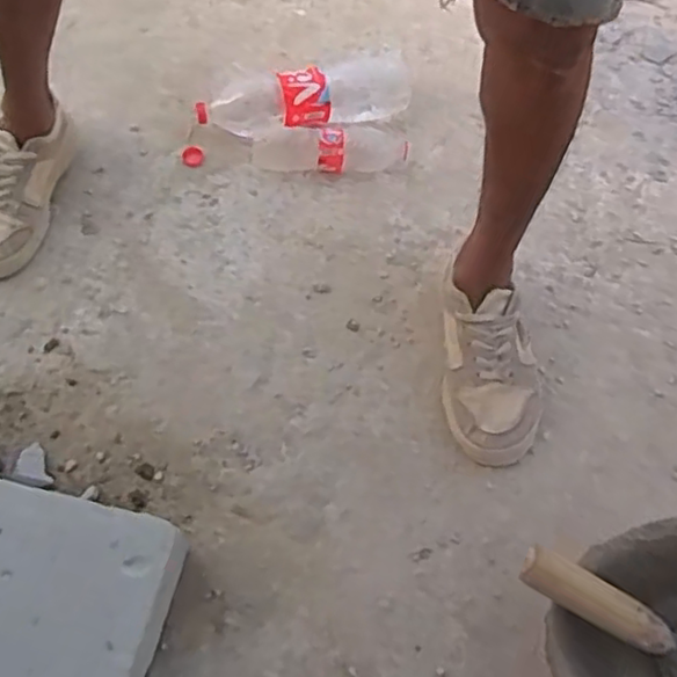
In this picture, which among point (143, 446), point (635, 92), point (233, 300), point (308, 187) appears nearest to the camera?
point (143, 446)

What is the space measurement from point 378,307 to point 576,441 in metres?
0.29

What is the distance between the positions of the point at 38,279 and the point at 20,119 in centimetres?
21.1

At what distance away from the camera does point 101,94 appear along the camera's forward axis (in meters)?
1.15

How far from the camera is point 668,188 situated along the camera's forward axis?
3.595 ft

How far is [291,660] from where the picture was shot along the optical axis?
2.471ft

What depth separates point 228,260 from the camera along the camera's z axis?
100.3cm

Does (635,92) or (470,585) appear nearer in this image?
(470,585)

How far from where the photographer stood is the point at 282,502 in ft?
2.75

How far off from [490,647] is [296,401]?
326 millimetres

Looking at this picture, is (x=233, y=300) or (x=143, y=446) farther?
(x=233, y=300)

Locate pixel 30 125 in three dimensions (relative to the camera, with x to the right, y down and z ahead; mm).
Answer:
(-397, -274, 917)

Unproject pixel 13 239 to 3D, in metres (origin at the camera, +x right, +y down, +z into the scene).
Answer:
(-0.425, -0.130, 0.942)

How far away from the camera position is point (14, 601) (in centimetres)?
69.6

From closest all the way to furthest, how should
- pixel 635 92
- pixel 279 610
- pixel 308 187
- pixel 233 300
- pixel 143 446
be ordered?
pixel 279 610 < pixel 143 446 < pixel 233 300 < pixel 308 187 < pixel 635 92

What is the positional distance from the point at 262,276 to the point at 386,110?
35.6cm

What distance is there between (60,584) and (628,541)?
1.694 feet

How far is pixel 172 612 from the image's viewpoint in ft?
2.53

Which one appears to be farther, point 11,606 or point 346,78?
point 346,78

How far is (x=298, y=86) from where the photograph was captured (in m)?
1.07

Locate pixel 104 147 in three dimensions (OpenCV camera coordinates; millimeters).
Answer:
(-359, -293, 1100)

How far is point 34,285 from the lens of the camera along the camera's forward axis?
0.97 metres

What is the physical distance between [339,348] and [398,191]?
0.28 metres
